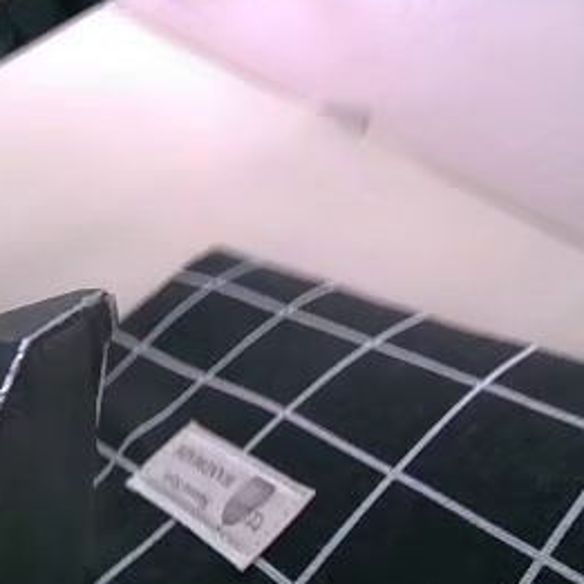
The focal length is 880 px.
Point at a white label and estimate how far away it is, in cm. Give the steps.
Pixel: (229, 497)
Edge pixels: (191, 528), (246, 454)
Span in pixels = √((246 − 191)² + (528 − 454)²) = 92 px
Actual span ≈ 2.6 cm
Distance from the camera = focal length × actual span / span in pixels = 880 × 2.6 / 92 = 24.9 cm
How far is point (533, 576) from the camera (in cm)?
19.4
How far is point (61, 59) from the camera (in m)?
0.664
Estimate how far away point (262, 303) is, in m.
0.316
